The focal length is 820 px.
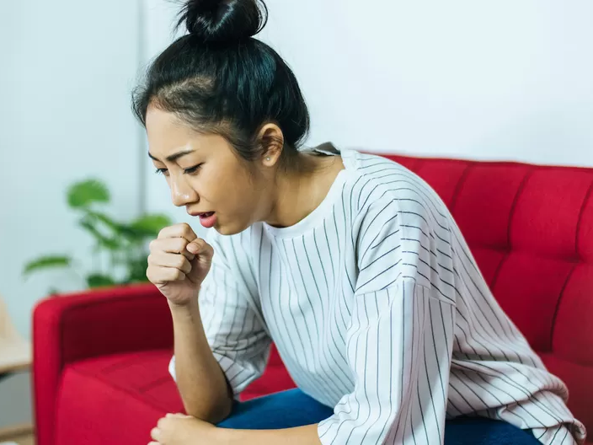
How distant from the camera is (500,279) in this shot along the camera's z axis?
5.22ft

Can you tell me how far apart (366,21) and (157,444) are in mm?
1465

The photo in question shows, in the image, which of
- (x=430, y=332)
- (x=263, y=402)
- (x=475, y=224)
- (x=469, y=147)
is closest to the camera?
(x=430, y=332)

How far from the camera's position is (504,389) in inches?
46.3

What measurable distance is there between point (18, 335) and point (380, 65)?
1319 mm

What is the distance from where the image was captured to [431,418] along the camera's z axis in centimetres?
107

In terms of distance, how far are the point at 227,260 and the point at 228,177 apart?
29 cm

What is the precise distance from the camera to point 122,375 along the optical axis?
1715mm

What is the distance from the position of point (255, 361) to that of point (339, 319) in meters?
0.27

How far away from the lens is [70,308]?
1.80 metres

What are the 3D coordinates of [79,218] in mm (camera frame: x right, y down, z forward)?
(-840, -15, 3153)

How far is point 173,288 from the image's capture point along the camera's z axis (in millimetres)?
1197

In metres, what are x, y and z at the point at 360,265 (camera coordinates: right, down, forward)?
(0.09, 0.06, 1.11)

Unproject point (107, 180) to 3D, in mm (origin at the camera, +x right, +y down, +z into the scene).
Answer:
(-756, -167, 3261)

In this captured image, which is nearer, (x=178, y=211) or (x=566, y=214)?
(x=566, y=214)

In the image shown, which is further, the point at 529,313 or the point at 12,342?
the point at 12,342

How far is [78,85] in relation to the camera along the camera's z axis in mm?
3109

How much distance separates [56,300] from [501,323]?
1.02m

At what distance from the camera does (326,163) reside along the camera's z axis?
122 centimetres

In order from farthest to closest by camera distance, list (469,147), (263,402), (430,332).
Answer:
(469,147)
(263,402)
(430,332)

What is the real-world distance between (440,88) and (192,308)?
3.67 feet

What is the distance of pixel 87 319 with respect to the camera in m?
1.82

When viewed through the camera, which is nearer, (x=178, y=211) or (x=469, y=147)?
(x=469, y=147)
